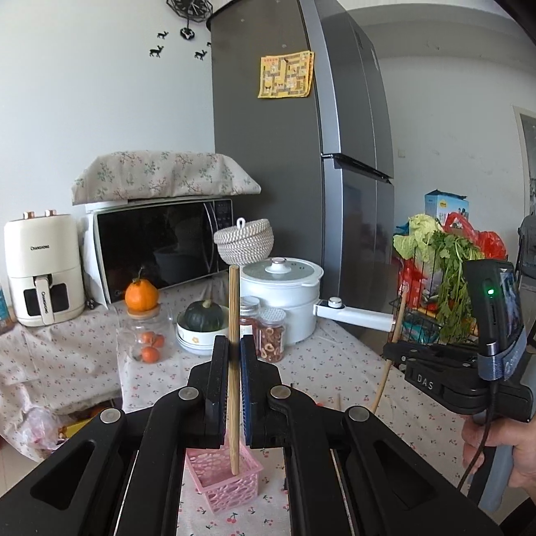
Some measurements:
The pink basket seen at (238, 487) is the target; the vertical direction the woven bowl seen at (245, 245) needs to travel in the image is down.
Along the camera's depth axis, the woven bowl seen at (245, 245) relative to the pink basket seen at (238, 487) is farther.
